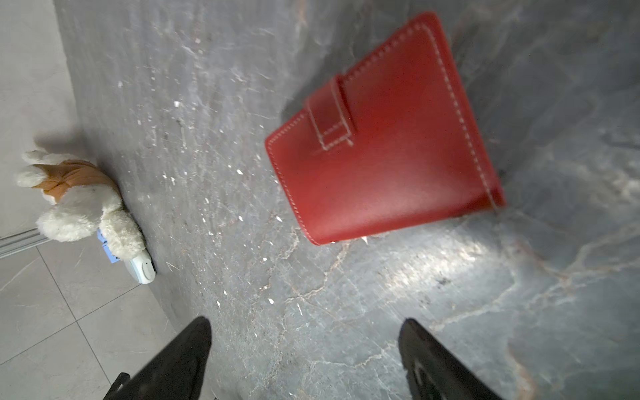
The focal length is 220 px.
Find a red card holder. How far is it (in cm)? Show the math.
Pixel: (381, 161)
Edge pixels: (278, 178), (470, 107)
Size in the image = √((470 − 278)² + (178 − 107)²) = 205 px
Real size ≈ 10.1 cm
Distance = focal length × real size / size in the image = 220 × 10.1 / 205 = 10.8 cm
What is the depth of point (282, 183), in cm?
14.7
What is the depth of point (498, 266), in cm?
10.9
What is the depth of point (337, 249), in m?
0.169
